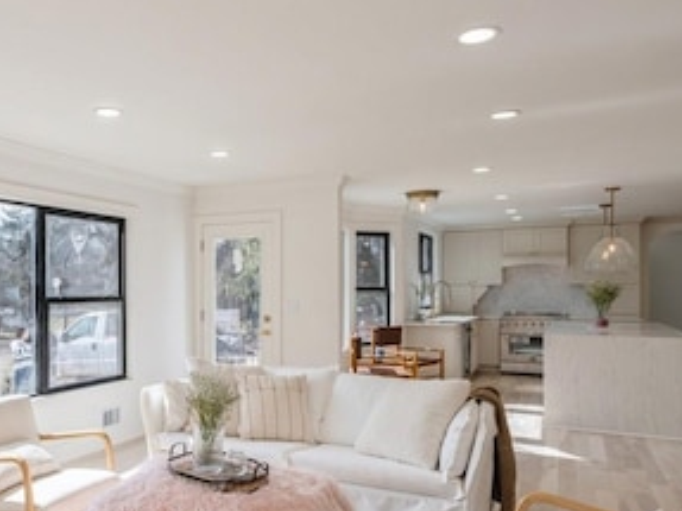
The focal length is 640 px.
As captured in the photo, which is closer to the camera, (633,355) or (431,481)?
(431,481)

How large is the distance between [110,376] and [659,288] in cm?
974

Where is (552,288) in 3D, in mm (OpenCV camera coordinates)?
(3233, 605, 11654)

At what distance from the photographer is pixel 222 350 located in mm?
6583

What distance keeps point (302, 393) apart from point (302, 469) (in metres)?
0.88

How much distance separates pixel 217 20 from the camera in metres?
2.62

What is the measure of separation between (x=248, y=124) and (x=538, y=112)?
5.76ft

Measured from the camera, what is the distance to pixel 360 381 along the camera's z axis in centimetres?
437

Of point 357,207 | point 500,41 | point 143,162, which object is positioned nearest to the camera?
point 500,41

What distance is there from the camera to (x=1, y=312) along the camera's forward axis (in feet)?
14.2

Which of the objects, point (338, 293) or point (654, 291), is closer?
point (338, 293)

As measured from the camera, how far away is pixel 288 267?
6.32 meters

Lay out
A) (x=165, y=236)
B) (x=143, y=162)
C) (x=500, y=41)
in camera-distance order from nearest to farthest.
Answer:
(x=500, y=41) → (x=143, y=162) → (x=165, y=236)

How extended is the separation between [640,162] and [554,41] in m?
3.56

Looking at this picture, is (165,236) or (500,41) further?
(165,236)

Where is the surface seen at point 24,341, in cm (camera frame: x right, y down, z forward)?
(-243, 65, 453)

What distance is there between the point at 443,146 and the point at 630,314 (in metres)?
6.94

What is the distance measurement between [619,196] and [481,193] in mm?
1616

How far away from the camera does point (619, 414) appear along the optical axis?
22.9 ft

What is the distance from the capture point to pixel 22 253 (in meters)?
4.57

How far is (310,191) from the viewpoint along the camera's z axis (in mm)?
6337

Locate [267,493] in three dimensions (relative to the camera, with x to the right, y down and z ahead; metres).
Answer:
(-0.33, 1.03, 2.73)

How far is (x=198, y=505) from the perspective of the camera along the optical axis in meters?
2.53
